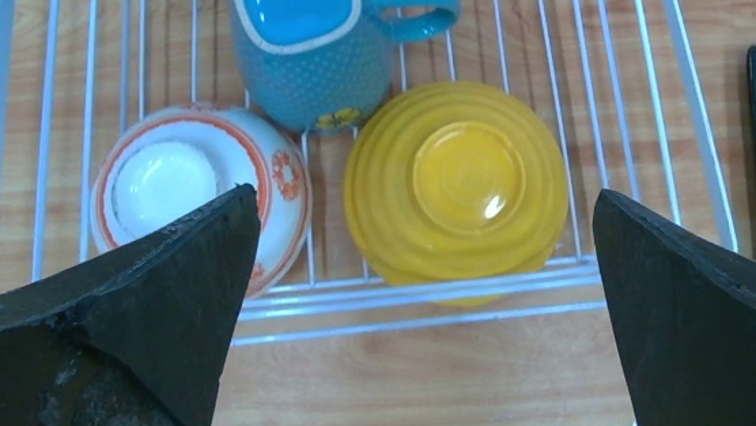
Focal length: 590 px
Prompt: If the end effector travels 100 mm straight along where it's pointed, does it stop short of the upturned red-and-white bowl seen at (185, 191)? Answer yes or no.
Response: no

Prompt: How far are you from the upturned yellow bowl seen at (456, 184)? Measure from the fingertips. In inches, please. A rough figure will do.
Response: 5 in

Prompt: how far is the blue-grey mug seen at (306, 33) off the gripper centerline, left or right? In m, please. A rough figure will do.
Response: 0.05 m to the left

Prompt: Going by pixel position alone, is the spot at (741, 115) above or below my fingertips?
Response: above

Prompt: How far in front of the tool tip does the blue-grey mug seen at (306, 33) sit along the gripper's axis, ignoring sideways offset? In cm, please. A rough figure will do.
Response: 10 cm

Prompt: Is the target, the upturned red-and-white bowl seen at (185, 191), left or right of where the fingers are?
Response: left

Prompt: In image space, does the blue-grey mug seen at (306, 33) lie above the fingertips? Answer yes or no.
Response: yes

